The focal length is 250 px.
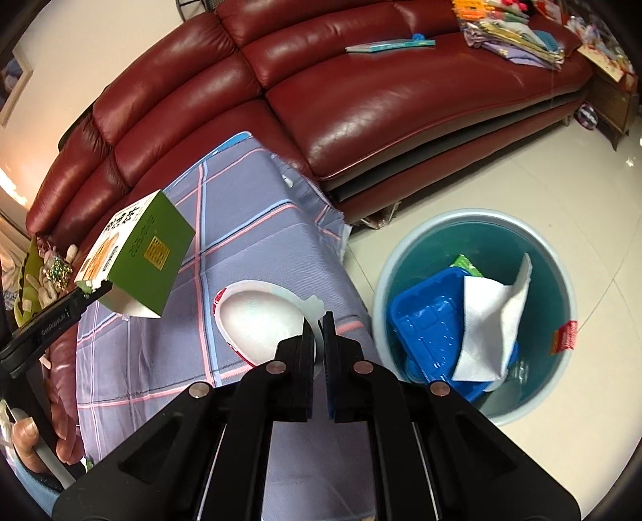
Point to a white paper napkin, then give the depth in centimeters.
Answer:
[489, 325], 22.1 centimeters

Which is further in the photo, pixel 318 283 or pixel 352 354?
pixel 318 283

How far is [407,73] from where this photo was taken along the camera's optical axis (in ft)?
1.54

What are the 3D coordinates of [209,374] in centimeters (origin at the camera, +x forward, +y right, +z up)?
(20.1, -10.2, -11.0)

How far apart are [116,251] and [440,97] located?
25.34 inches

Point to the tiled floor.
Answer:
[521,168]

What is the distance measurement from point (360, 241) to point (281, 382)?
29.05 inches

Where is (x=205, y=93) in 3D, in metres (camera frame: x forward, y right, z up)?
(0.716, -0.425, 0.632)

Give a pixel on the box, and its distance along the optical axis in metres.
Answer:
(136, 256), 0.154 metres

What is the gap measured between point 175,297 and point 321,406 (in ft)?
0.70

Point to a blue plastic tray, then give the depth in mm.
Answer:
[425,325], 283 mm

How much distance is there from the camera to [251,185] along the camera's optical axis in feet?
1.03

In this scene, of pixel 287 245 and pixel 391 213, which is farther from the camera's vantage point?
pixel 391 213

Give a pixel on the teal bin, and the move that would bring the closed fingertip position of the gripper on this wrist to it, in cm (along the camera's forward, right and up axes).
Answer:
(498, 250), offset (12.0, 22.7, 4.7)

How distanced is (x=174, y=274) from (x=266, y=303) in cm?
12.3

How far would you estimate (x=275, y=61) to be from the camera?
27.21 inches

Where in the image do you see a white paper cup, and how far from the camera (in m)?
(261, 320), 0.127 m

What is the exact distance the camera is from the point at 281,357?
0.295 feet

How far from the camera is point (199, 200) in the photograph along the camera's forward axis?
35.3 centimetres

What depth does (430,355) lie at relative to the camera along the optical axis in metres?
0.26

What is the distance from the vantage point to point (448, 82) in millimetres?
432

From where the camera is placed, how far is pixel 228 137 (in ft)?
1.98

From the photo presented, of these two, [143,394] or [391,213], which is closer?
[143,394]
